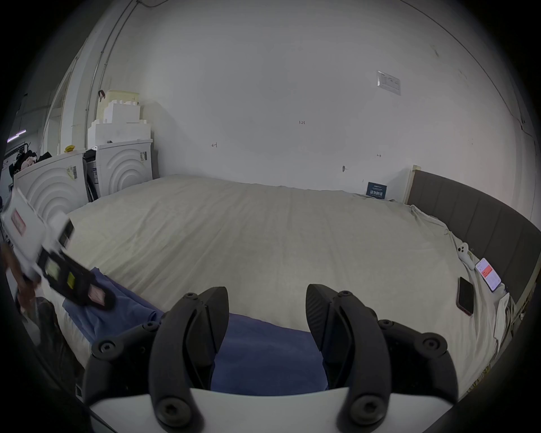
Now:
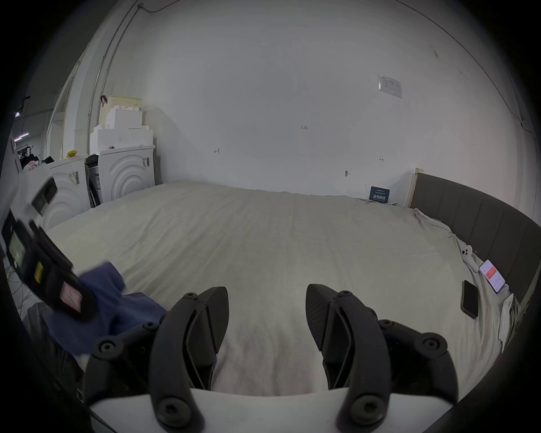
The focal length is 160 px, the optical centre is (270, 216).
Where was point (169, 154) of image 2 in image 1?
[166, 148]
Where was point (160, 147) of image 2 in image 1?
[158, 141]
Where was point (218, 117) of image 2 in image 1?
[216, 111]
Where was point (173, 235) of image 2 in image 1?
[171, 227]
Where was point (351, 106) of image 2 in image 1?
[350, 102]
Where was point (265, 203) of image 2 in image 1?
[263, 196]
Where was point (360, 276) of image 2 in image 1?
[356, 269]
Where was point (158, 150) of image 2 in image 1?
[156, 144]
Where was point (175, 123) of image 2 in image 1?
[173, 117]
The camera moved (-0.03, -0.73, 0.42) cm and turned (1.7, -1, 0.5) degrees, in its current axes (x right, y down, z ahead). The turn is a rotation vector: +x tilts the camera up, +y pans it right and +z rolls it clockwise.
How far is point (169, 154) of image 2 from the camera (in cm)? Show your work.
Same point in image 1: (166, 148)
Lens distortion: too large to triangulate
Depth by eye ≈ 118.6 cm
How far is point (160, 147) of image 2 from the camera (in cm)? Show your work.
Same point in image 1: (158, 141)
Lens distortion: too large to triangulate
Depth by eye ≈ 116.9 cm
